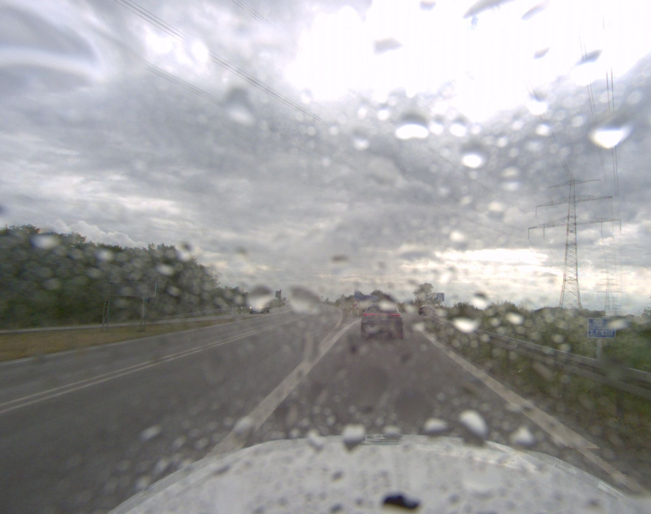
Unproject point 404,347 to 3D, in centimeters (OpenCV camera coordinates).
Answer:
(265, 297, 1142)

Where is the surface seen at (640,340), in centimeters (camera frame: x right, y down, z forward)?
(529, 134, 526)

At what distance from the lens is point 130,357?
34.6ft

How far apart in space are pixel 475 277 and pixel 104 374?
32.4 metres

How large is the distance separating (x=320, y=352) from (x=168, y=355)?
14.9 ft

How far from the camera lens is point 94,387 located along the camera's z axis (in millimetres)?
6741

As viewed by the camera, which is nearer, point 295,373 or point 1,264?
point 295,373

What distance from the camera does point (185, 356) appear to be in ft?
32.6

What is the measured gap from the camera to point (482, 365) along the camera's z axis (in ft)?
25.9

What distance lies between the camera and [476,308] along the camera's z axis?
109 feet

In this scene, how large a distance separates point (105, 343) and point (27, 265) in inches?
3653

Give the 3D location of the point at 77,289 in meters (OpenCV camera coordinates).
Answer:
(-27.22, 3.89, 43.50)

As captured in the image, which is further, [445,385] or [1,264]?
[1,264]

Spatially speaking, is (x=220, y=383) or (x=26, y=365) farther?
(x=26, y=365)

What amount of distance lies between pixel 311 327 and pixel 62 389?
14414mm

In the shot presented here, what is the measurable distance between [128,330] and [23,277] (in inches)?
3382

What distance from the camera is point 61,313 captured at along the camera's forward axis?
4134 centimetres

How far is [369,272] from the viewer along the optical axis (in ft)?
124

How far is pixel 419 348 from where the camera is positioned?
11.0m

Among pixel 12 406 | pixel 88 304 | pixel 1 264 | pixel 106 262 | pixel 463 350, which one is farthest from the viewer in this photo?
pixel 1 264

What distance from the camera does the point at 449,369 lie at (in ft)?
24.4

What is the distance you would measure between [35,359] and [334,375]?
890cm

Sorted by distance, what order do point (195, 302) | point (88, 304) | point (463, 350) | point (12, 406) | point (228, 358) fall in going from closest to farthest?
point (12, 406)
point (228, 358)
point (463, 350)
point (88, 304)
point (195, 302)
